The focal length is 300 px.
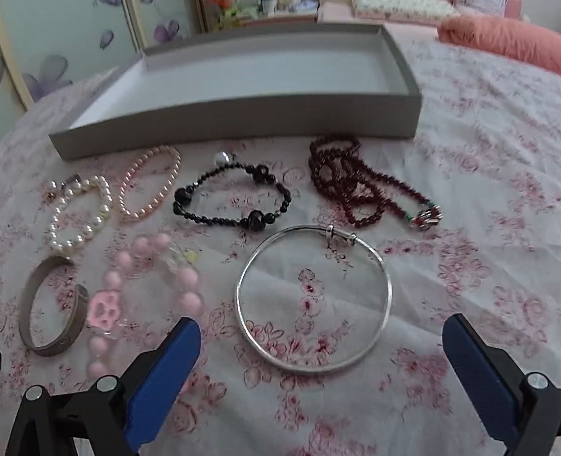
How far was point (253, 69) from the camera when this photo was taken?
0.291 meters

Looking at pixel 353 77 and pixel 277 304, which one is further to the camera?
pixel 353 77

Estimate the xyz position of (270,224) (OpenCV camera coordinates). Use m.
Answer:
(-0.005, -0.002, 0.158)

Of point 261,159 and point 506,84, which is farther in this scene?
point 506,84

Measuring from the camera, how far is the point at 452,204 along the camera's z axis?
14.9 centimetres

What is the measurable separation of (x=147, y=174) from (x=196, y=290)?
11.0 centimetres

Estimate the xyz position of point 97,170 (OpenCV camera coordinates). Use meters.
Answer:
(-0.159, -0.049, 0.222)

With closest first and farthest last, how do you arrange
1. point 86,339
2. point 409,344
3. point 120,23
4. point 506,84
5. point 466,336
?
1. point 466,336
2. point 409,344
3. point 86,339
4. point 506,84
5. point 120,23

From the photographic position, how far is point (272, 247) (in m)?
0.149

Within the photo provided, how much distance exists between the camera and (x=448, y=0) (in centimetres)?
138.2

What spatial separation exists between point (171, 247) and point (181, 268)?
0.017m

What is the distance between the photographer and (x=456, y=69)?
0.871ft

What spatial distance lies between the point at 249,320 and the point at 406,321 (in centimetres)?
6.7

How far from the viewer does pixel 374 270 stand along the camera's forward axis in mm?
133

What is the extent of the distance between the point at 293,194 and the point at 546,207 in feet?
0.534

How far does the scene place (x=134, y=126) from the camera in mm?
206

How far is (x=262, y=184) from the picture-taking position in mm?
178

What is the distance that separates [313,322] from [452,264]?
2.83 inches

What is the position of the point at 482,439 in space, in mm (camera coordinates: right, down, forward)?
(75, 84, 76)

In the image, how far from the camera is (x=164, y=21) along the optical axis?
1411 millimetres

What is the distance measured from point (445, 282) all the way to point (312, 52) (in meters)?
0.295

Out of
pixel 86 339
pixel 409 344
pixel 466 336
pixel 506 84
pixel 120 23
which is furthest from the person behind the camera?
pixel 120 23

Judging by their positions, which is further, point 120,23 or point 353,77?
point 120,23
